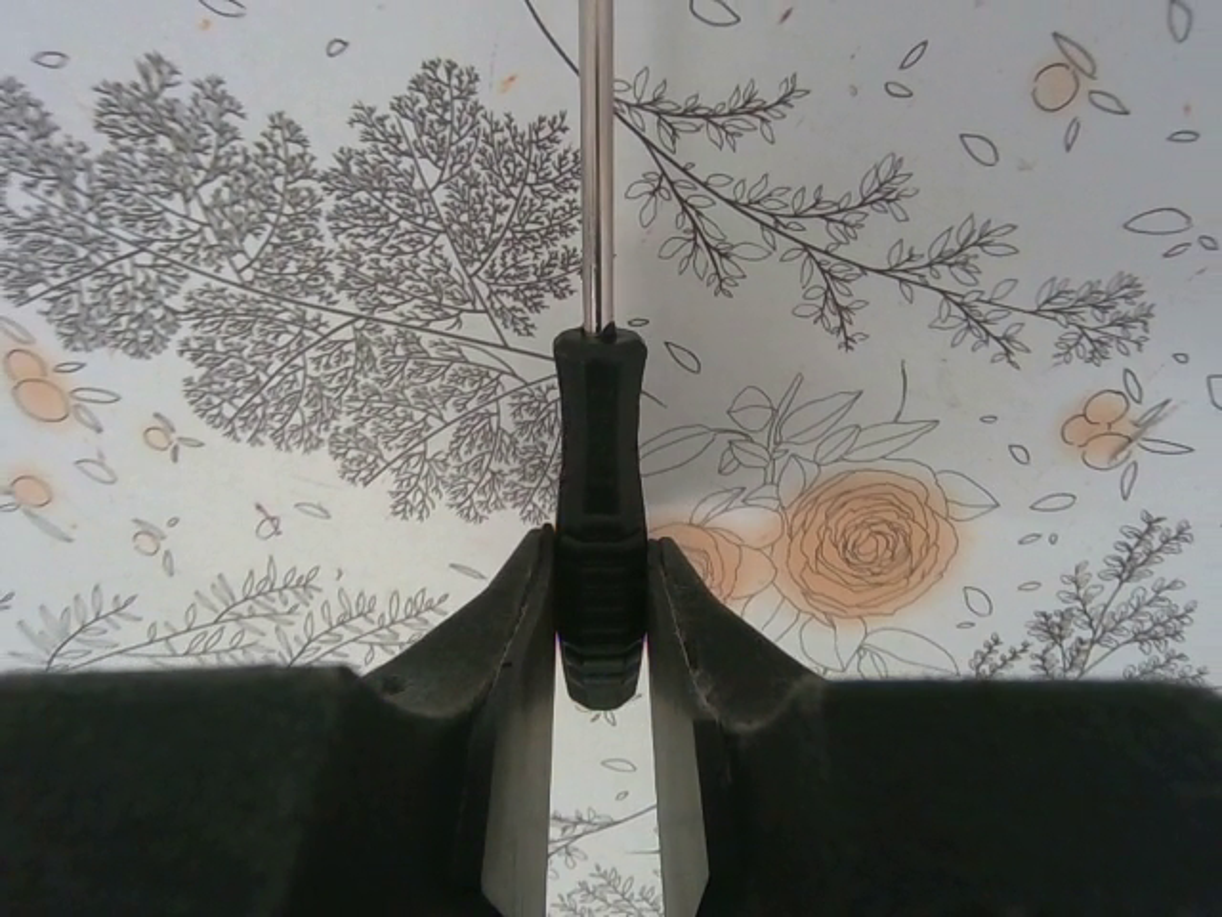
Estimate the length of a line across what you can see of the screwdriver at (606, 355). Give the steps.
True size ~ 1.5 cm
Edge pixels: (554, 355), (646, 355)
Apparent size = 646 - 554 = 92 px
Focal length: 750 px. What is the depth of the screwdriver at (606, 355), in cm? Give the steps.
Distance from the camera = focal length * true size / apparent size = 750 * 1.5 / 92 = 12.2 cm
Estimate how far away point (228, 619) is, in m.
0.181
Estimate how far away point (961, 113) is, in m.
0.127
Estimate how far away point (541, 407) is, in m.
0.153
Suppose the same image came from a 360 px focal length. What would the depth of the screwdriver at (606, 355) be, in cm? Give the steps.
Distance from the camera = focal length * true size / apparent size = 360 * 1.5 / 92 = 5.9 cm
